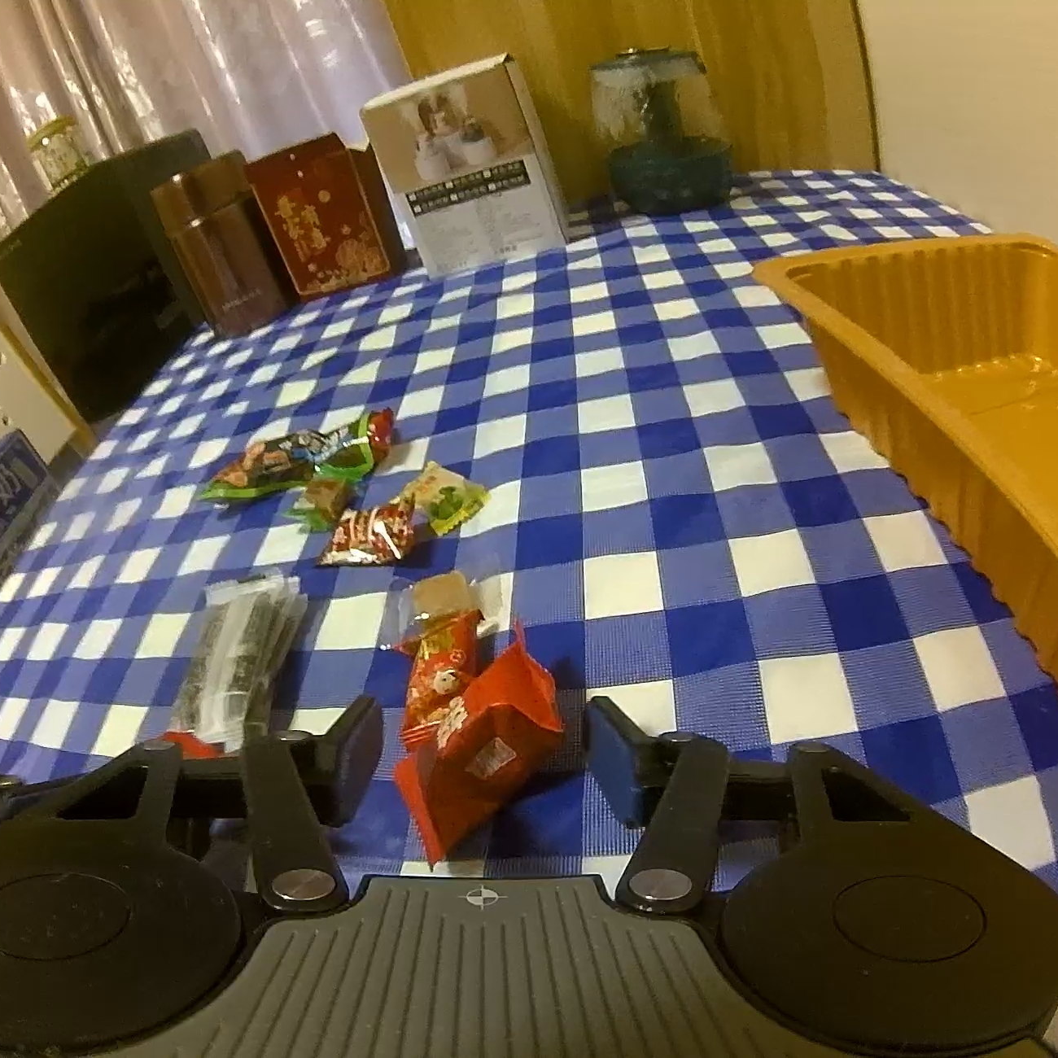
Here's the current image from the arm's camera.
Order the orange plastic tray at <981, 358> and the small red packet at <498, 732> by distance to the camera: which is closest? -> The small red packet
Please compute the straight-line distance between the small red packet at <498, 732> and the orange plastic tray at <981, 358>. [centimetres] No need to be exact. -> 31 cm
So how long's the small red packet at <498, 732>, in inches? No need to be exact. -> 2 in
